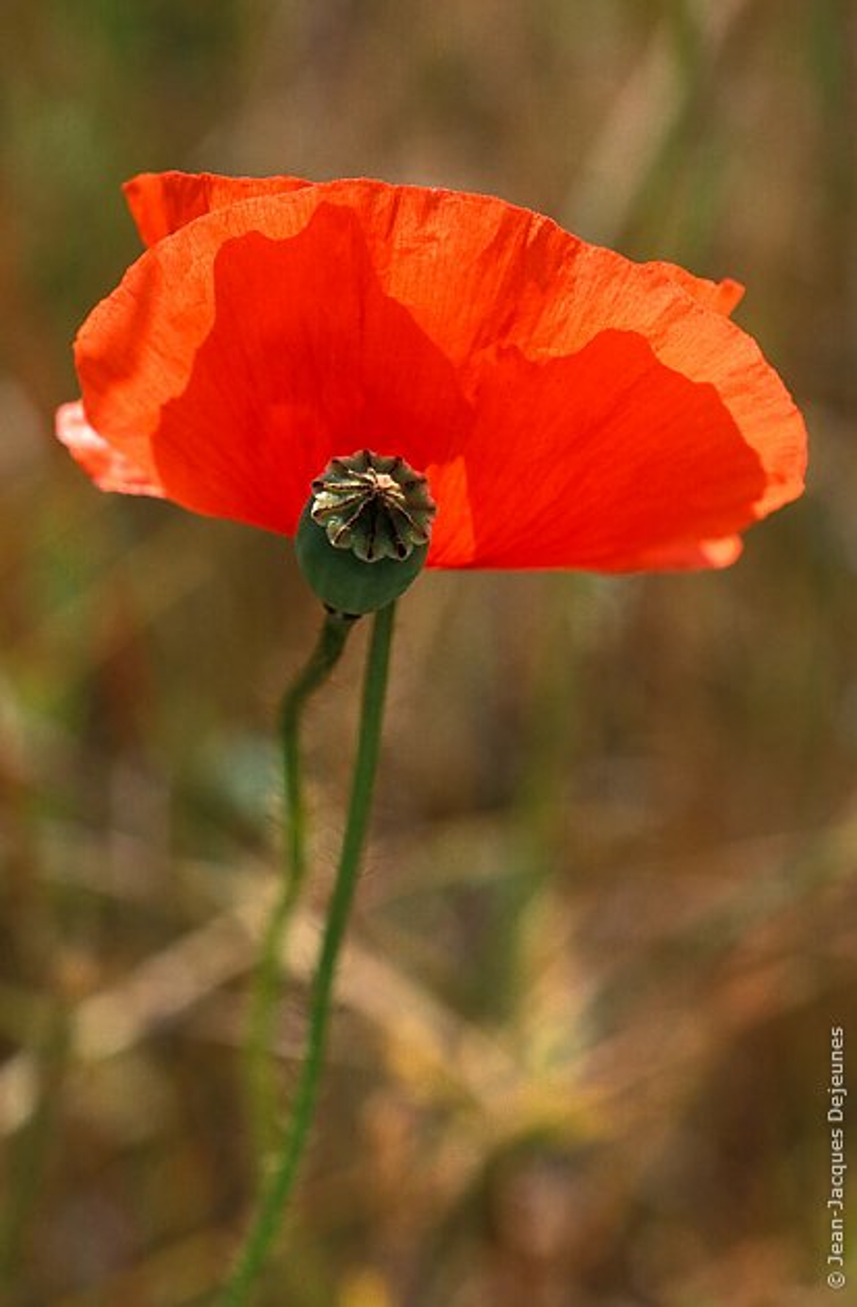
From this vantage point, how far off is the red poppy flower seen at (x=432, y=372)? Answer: 10 inches
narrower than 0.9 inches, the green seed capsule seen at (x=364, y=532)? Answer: Yes
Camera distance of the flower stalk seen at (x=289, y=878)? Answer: 11 inches
